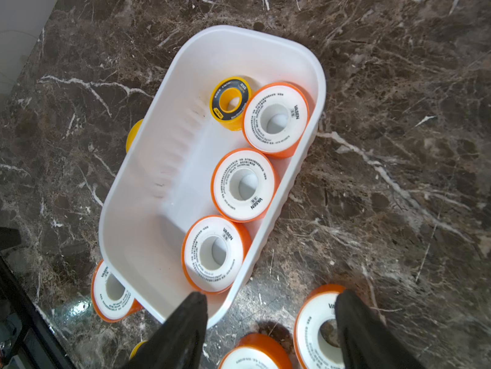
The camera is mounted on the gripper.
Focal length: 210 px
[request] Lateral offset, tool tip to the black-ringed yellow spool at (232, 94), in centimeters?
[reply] left: 4.7 cm
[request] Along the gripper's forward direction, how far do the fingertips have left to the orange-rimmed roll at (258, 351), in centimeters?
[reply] 3.9 cm
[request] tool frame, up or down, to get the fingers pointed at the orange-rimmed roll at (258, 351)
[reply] down
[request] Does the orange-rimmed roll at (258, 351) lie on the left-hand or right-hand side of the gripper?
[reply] left
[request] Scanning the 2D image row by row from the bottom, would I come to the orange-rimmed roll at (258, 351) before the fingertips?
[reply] yes
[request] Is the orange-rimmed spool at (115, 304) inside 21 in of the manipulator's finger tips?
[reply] yes
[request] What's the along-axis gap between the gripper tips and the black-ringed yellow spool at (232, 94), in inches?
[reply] 7.6 in
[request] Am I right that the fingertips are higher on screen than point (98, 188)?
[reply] no
